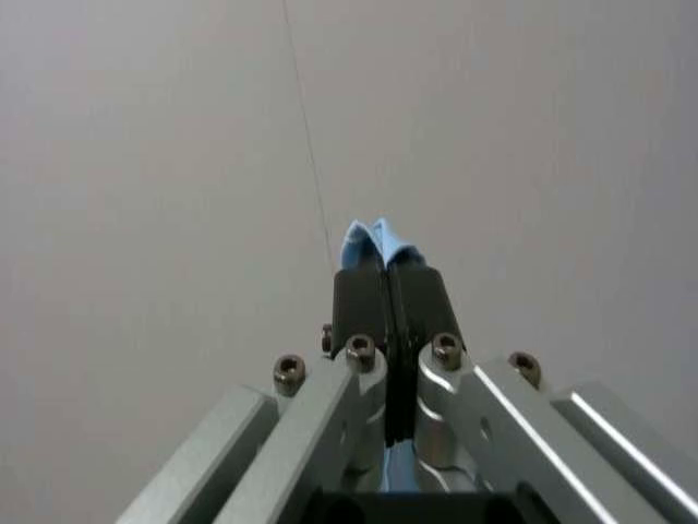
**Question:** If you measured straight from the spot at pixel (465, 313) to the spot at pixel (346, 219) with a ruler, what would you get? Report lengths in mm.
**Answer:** Best guess: 174 millimetres.

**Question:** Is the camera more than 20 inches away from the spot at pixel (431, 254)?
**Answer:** no

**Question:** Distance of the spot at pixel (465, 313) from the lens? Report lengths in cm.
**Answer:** 43.3 centimetres from the camera.

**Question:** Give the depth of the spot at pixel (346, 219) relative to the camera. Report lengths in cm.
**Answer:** 46.5 centimetres, roughly.

